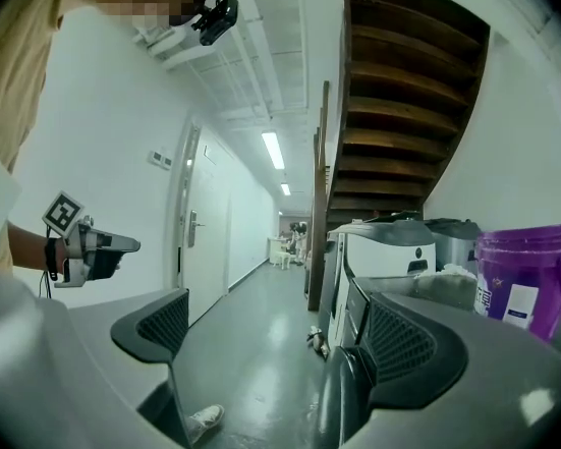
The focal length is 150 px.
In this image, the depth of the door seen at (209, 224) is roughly 1.62 m.
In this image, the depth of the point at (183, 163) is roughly 1.18 m.
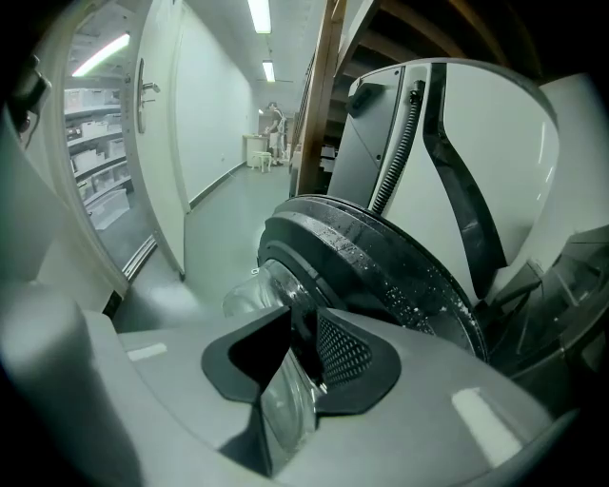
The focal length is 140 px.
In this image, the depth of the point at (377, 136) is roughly 0.32 m.
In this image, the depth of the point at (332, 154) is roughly 1.31 m.
